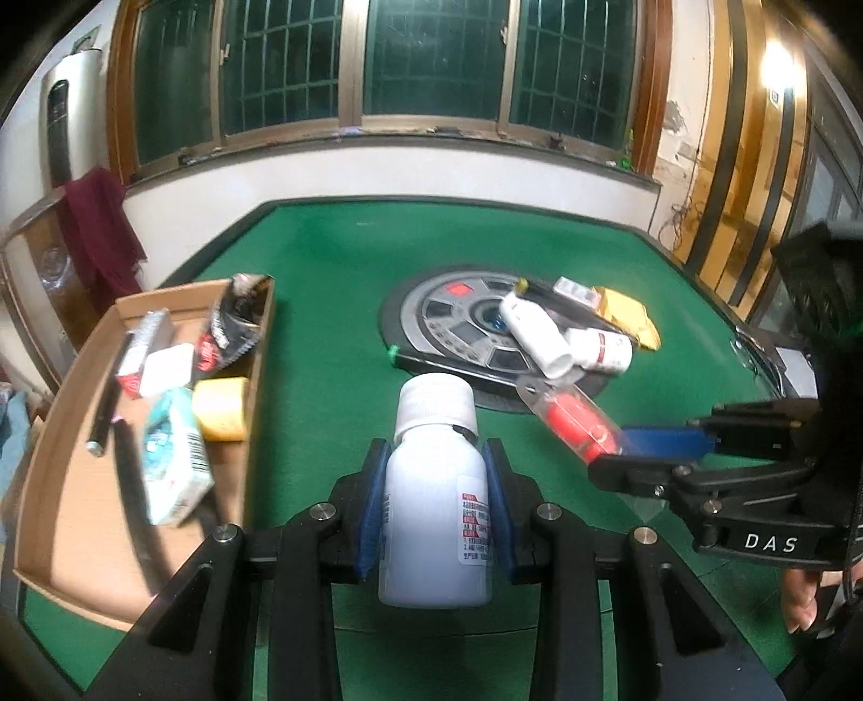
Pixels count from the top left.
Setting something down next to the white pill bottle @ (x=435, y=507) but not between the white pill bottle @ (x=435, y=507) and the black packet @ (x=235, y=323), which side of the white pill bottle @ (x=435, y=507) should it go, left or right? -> Right
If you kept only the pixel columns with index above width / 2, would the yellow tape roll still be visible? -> No
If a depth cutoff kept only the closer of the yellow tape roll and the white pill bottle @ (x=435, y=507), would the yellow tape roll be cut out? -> Yes
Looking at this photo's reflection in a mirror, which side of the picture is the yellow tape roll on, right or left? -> Right
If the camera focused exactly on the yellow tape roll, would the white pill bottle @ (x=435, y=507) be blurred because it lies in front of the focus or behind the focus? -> In front of the focus
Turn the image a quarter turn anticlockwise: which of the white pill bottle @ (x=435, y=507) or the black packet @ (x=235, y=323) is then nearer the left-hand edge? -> The black packet
